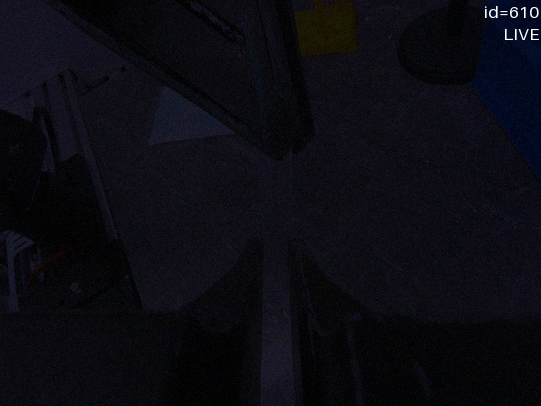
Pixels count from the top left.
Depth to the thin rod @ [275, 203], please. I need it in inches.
It's about 5.8 inches away.

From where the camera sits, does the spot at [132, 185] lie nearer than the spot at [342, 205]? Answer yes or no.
no

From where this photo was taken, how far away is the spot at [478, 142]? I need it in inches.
Depth: 12.8 inches.

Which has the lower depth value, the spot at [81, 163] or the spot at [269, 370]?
The spot at [269, 370], it seems.

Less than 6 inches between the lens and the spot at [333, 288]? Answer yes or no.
yes

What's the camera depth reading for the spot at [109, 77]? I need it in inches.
Depth: 22.6 inches.

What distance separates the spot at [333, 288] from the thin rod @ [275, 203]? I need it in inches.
About 2.4 inches, straight-line.

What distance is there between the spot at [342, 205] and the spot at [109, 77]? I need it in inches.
Around 17.6 inches.

